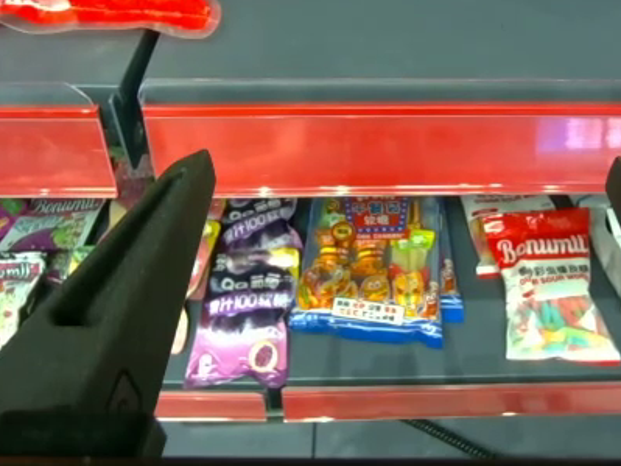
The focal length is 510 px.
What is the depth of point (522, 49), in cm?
21.8
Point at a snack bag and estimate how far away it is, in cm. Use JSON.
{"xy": [537, 240], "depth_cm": 58.5}
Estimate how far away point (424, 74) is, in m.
0.206
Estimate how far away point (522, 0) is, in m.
0.240
